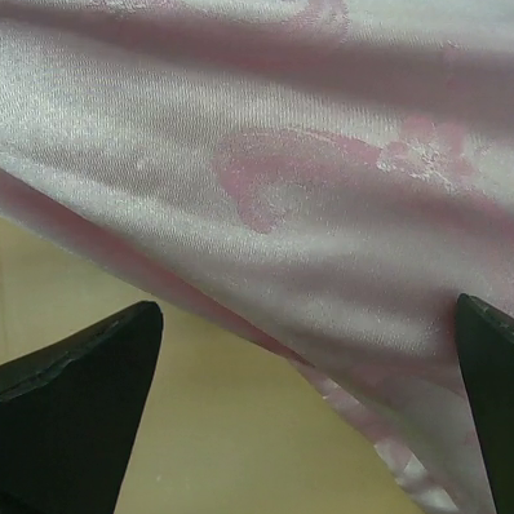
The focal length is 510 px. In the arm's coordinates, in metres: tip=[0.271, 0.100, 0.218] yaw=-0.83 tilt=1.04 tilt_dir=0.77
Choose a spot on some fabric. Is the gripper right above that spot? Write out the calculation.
Fabric: pixel (314, 134)
Going straight down, the gripper lands at: (306, 311)
Gap right in the image ≈ 0.004 m
Gap up in the image ≈ 0.046 m
Image right, in the arm's axes = (cos(yaw), sin(yaw)) = (cos(-0.83), sin(-0.83)) = (0.675, -0.738)
Image up, in the arm's axes = (-sin(yaw), cos(yaw)) = (0.738, 0.675)
Move = gap right × image right + gap up × image up = 0.004 × (0.675, -0.738) + 0.046 × (0.738, 0.675) = (0.037, 0.028) m
New position = tip + move = (0.271, 0.100) + (0.037, 0.028) = (0.308, 0.128) m
Length of the move = √(0.037² + 0.028²) = 0.046 m
Lined up (within 0.02 m)? 0.046 ≥ 0.02, so no
